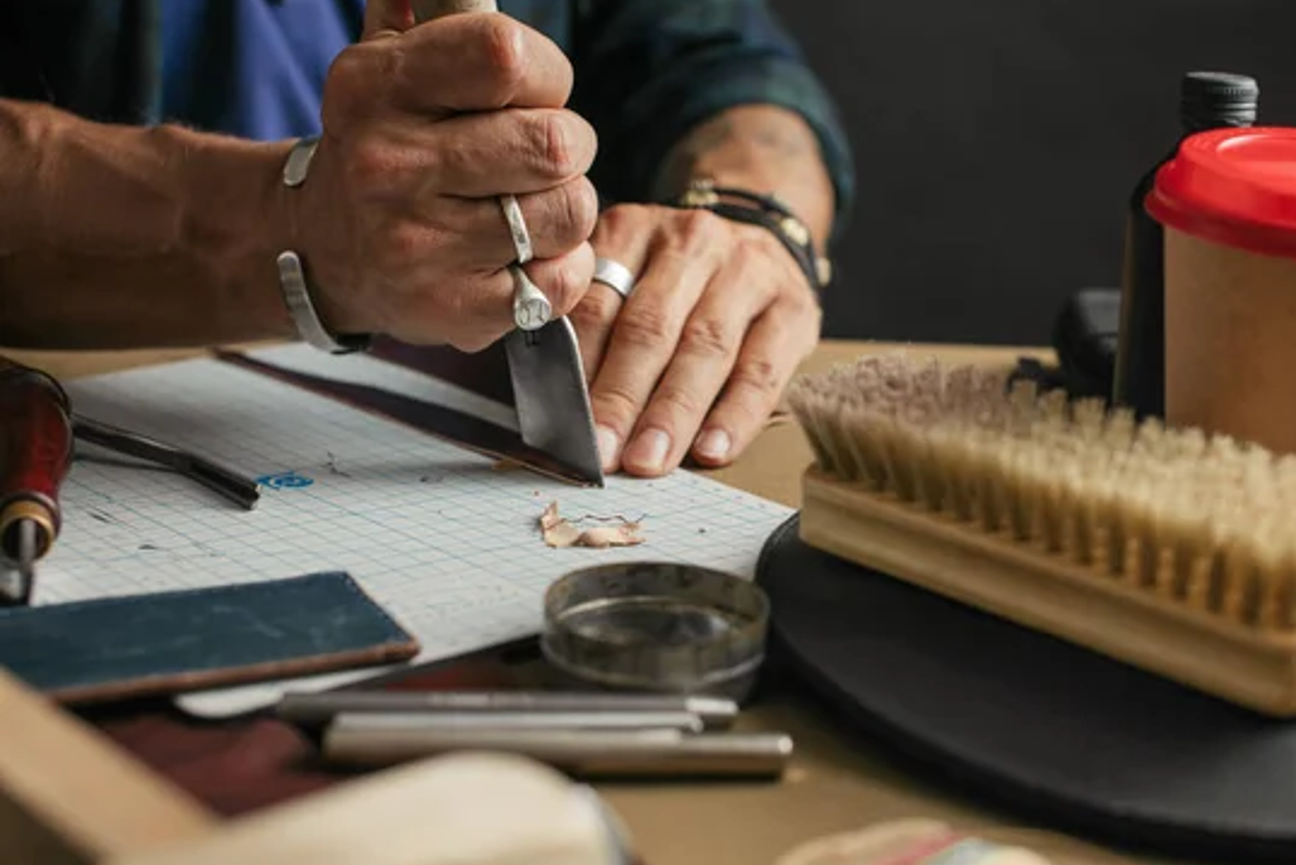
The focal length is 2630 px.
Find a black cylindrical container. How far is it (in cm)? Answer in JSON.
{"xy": [1150, 244], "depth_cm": 96.9}
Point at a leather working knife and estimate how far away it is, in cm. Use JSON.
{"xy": [557, 340], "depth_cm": 103.2}
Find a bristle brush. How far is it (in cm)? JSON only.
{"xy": [1106, 526], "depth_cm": 79.4}
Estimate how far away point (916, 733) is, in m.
0.764
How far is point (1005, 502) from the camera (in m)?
0.823
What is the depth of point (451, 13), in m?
0.987
